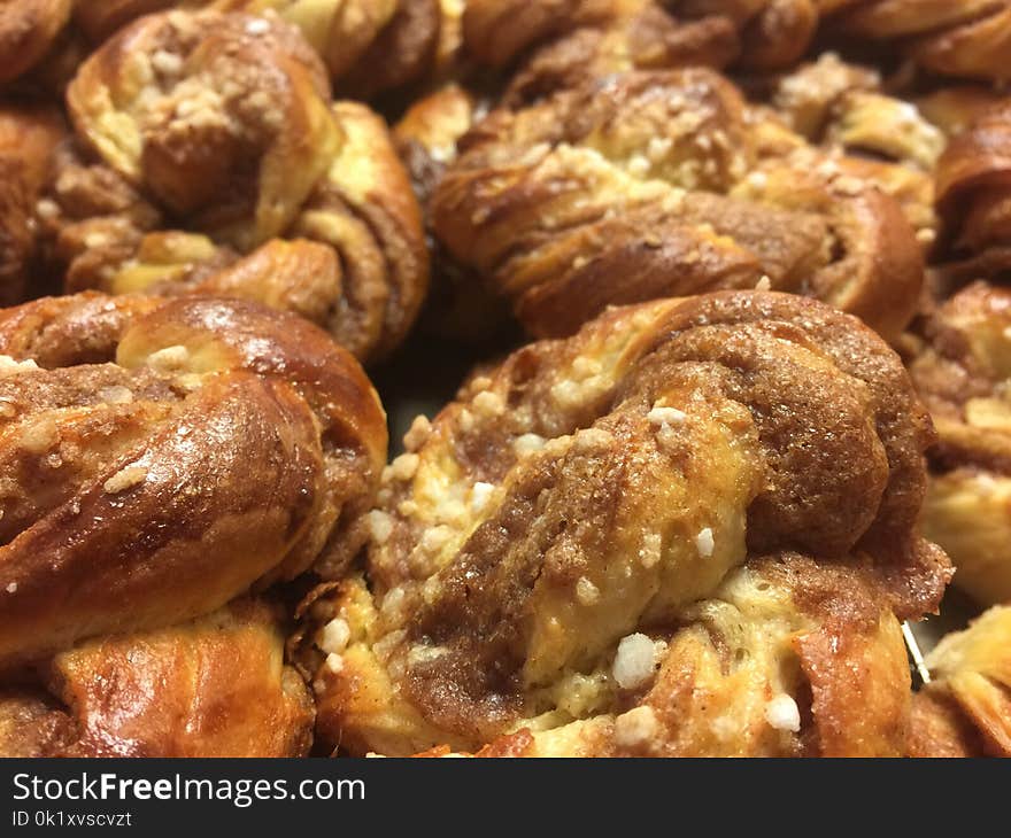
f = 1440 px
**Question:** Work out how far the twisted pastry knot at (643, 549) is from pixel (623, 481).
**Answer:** Around 10mm

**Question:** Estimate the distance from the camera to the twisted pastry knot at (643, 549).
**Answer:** Around 192mm

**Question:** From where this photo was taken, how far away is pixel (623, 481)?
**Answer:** Around 195mm

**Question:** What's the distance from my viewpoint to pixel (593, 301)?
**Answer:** Around 255mm

